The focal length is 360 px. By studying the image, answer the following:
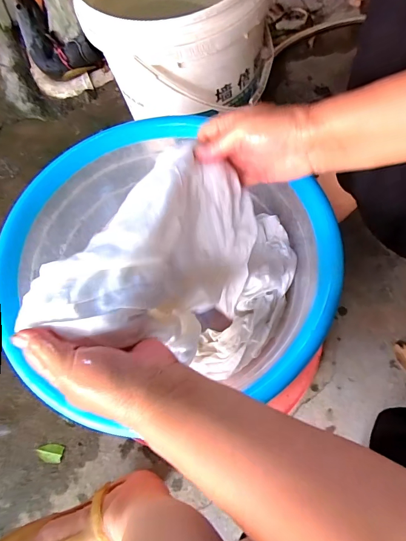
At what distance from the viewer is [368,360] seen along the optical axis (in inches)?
24.93

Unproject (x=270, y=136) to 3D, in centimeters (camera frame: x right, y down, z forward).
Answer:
(5.8, -11.6, 31.3)

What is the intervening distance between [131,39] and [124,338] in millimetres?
433

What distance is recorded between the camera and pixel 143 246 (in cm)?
29.9

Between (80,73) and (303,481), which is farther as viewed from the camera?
(80,73)

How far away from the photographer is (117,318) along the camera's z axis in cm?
27.4

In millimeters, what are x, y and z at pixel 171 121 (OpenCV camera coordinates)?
(-42, -202, 491)

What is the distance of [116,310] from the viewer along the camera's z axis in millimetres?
274

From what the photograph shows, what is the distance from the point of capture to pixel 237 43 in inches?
21.12

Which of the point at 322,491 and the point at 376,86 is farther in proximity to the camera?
the point at 376,86

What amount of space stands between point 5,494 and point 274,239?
0.589 metres

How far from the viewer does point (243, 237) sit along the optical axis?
40.6 centimetres

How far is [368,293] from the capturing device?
2.221 ft

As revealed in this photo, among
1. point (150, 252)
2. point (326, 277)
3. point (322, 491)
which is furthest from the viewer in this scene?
point (326, 277)

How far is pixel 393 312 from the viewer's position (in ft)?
2.178

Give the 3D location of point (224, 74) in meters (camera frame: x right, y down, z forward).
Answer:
(0.034, -0.312, 0.578)

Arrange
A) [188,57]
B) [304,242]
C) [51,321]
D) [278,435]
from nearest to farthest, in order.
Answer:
1. [278,435]
2. [51,321]
3. [304,242]
4. [188,57]

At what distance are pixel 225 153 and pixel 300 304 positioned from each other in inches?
7.82

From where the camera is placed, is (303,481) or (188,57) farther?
(188,57)

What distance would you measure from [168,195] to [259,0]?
37.6 cm

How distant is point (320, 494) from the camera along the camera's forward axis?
188 millimetres

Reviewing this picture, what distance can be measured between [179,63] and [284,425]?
19.97 inches

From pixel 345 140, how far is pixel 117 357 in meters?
0.250
